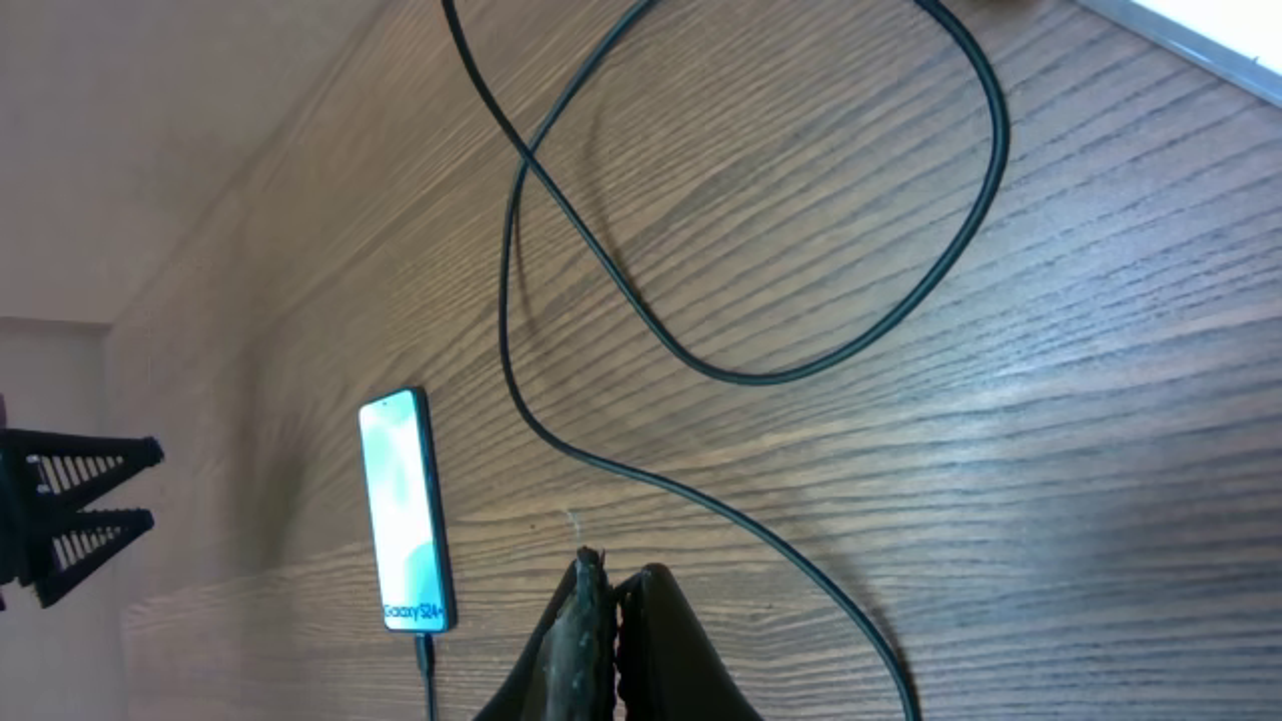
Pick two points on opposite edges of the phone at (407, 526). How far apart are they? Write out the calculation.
Real size ≈ 15.5 cm
Edge pixels: (390, 395), (421, 631)
Size in pixels = √((421 - 390)² + (631 - 395)²) = 238 px
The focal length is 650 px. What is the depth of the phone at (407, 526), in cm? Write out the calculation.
Distance = focal length × real size / size in pixels = 650 × 15.5 / 238 = 42.3 cm
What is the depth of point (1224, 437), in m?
0.188
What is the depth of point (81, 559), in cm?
45.3
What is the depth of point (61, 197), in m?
0.613
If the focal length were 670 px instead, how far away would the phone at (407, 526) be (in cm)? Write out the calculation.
Distance = focal length × real size / size in pixels = 670 × 15.5 / 238 = 43.6 cm
